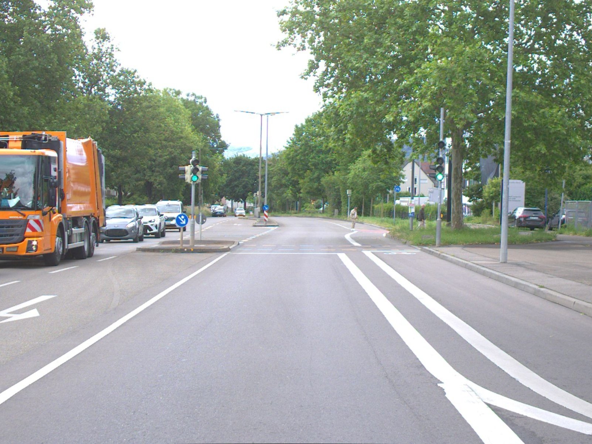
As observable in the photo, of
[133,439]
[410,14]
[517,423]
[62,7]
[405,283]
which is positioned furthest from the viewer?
[62,7]

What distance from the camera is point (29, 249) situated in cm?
2936

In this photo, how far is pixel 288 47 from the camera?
5119 cm

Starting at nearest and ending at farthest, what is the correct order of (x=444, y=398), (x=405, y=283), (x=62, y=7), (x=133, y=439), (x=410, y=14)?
(x=133, y=439) < (x=444, y=398) < (x=405, y=283) < (x=410, y=14) < (x=62, y=7)

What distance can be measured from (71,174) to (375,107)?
60.9ft

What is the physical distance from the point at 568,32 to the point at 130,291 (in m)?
32.3

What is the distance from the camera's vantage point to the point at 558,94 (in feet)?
169

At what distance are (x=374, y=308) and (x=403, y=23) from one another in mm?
34544

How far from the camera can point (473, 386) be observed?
34.4 feet

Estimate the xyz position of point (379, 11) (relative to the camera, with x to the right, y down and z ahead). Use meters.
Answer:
(3.39, -8.50, 51.64)

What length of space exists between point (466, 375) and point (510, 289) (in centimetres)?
1116

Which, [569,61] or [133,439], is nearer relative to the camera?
[133,439]

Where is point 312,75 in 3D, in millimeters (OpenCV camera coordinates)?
(676, -6018, 52505)

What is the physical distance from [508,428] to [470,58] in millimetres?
39375

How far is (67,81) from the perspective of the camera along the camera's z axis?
221ft

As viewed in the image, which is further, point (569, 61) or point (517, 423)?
point (569, 61)

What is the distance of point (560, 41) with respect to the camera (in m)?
51.5

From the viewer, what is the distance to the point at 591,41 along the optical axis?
53922 millimetres

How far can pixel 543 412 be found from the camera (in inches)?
359

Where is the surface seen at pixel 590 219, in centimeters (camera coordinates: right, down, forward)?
(1512, -13, 6542)

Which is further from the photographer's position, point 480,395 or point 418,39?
point 418,39

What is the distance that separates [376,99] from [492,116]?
8.70 meters

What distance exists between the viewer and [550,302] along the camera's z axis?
19152mm
